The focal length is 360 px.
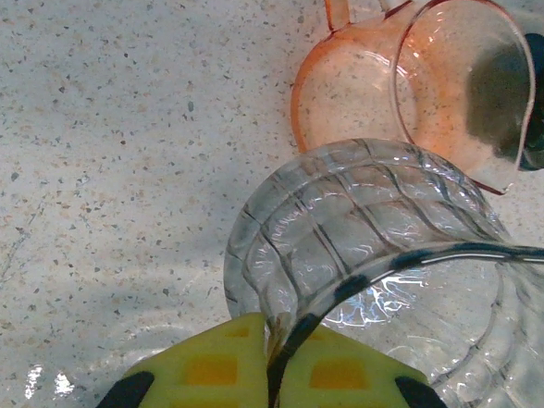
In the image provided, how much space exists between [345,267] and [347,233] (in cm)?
1.1

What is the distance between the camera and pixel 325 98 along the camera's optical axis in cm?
22.3

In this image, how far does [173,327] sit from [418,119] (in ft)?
0.678

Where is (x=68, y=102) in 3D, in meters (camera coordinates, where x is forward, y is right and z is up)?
(0.181, -0.104, 0.052)

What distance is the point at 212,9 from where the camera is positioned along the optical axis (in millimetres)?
199

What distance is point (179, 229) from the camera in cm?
20.3

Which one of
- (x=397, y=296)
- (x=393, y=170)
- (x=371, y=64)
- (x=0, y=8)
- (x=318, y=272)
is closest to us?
(x=318, y=272)

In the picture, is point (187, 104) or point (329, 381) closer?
point (329, 381)

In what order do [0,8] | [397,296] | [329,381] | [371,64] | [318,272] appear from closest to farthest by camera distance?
[329,381] → [318,272] → [397,296] → [0,8] → [371,64]

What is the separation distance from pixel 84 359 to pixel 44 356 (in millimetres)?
19

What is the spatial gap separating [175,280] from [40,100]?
4.59 inches

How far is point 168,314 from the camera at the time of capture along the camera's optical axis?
0.205 meters

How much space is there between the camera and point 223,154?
0.680 feet

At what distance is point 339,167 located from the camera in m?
0.112

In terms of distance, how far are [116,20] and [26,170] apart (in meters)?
0.089

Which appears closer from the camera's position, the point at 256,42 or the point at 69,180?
the point at 69,180

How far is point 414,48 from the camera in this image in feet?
0.787

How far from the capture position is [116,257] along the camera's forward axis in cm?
19.4

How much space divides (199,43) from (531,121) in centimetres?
20.6

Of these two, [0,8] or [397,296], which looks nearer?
[397,296]

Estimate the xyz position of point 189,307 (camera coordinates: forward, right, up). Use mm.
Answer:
(209, -48, -60)

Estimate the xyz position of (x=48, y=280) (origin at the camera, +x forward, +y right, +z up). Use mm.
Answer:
(185, -116, -40)

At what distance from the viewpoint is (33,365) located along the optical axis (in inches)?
7.31
